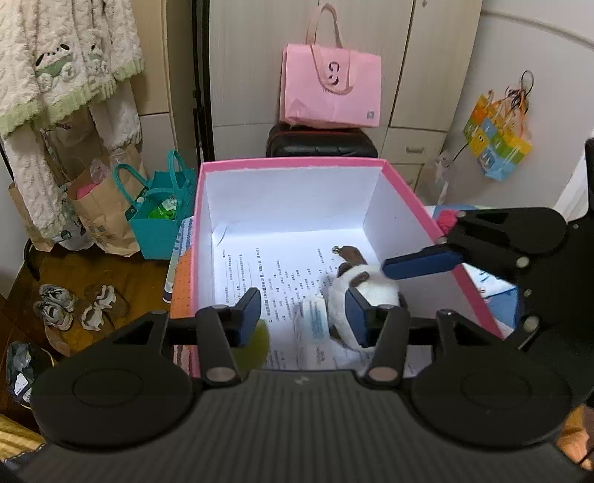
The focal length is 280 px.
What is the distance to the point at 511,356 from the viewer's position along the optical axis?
2.10 inches

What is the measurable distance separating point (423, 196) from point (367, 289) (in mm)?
1215

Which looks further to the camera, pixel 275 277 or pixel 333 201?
pixel 333 201

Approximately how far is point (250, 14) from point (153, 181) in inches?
26.48

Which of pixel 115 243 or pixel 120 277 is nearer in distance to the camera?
pixel 115 243

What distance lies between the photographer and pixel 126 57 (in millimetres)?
606

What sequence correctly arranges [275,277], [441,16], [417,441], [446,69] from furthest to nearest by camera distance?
1. [446,69]
2. [441,16]
3. [275,277]
4. [417,441]

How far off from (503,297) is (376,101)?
0.721 m

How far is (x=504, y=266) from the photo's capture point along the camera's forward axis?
0.405 ft

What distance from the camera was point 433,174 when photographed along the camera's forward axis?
117.8cm

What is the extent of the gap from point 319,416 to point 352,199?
11.90 inches

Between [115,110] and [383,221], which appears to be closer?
[383,221]

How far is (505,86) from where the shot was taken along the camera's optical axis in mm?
733

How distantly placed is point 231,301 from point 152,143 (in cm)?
100.1

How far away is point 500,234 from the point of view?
141mm

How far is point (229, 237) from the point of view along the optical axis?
1.077 feet

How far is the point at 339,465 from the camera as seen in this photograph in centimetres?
3.3

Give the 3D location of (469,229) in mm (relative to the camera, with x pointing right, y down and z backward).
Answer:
(116, 1, -164)

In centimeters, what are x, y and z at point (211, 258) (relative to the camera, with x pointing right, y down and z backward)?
(-9.2, 3.1, -27.6)

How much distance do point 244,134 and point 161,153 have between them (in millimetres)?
388

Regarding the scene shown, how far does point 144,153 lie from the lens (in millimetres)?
1019

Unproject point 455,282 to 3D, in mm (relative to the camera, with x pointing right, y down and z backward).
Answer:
(130, 45, -204)

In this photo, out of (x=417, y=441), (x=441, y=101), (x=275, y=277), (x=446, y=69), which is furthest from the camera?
(x=441, y=101)
